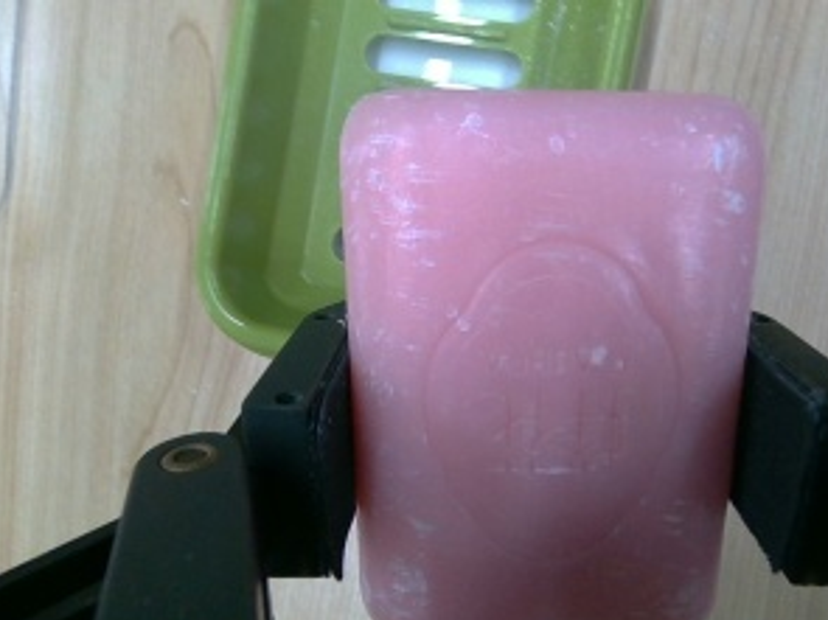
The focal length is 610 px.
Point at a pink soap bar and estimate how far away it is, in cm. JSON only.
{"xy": [551, 209], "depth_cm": 7.3}
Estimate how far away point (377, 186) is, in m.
0.074
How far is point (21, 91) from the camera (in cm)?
18.7
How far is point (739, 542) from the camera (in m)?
0.172
